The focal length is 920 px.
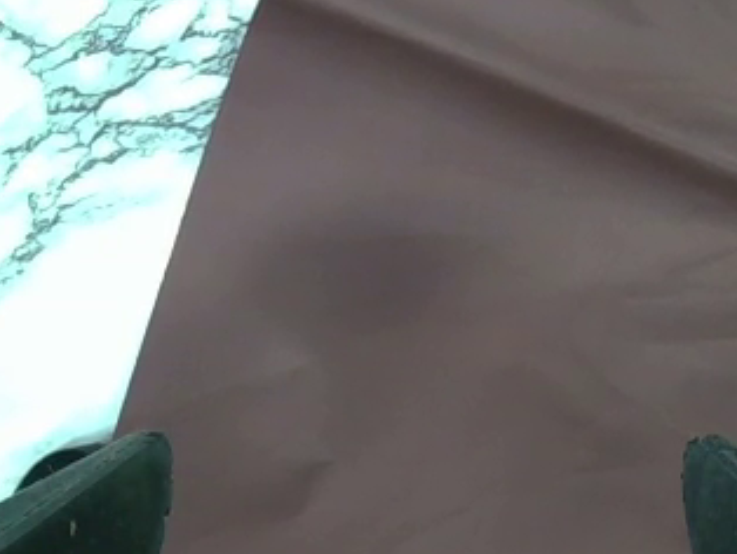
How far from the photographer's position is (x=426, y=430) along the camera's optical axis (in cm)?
31.2

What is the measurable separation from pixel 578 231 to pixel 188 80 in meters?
0.138

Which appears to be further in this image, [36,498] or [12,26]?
[12,26]

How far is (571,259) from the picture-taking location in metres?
0.314

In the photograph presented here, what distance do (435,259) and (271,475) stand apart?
0.090 meters

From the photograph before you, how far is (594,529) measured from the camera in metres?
0.316

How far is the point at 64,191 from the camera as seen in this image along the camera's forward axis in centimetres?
30.6

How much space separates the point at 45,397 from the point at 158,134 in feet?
0.305

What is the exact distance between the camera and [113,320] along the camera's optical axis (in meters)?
0.308

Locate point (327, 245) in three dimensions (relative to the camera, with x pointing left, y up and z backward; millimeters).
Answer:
(13, 10, -309)

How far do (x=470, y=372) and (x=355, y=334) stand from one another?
0.136 feet

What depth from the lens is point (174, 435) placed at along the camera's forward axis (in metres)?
0.305

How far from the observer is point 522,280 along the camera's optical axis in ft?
1.027

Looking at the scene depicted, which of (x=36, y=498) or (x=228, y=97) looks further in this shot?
(x=228, y=97)

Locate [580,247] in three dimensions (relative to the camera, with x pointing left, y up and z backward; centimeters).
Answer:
(-7.4, 1.0, -31.4)

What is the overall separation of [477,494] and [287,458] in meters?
0.066

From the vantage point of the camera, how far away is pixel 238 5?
30.5cm

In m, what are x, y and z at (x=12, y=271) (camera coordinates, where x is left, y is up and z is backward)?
(0.113, 0.001, -0.306)

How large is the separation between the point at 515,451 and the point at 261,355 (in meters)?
0.093

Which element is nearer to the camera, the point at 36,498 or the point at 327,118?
the point at 36,498

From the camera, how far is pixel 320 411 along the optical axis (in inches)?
12.15
